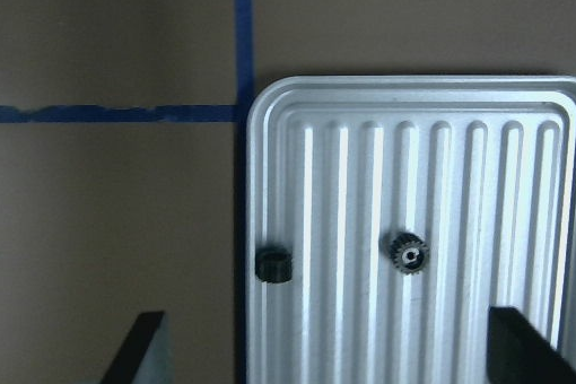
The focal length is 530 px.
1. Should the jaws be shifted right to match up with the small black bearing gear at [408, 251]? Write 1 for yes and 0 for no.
1
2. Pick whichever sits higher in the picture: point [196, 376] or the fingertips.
the fingertips
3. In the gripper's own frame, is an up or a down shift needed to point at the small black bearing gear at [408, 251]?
down
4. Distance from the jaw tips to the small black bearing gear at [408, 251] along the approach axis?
about 13.7 centimeters
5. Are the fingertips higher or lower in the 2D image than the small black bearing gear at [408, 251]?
lower
